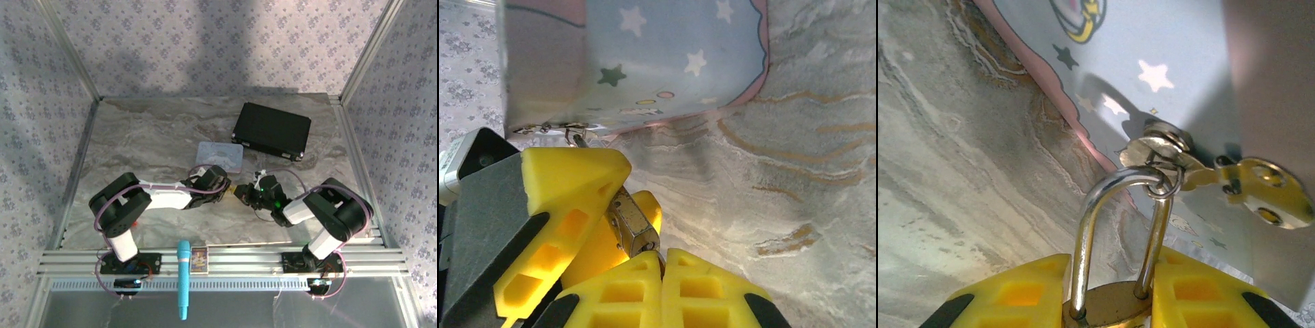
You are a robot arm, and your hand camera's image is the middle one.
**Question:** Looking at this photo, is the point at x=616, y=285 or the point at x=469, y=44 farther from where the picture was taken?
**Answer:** the point at x=469, y=44

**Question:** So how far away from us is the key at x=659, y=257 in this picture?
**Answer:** 8.6 cm

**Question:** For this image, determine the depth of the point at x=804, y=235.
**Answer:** 7.8 cm

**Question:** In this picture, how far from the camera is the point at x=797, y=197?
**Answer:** 7.9 cm

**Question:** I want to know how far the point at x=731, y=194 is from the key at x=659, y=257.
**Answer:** 3.7 cm

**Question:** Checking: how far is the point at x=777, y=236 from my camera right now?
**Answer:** 8.5 cm

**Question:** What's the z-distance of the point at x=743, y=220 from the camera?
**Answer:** 9.8 cm

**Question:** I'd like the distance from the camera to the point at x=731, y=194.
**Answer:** 10.2 cm

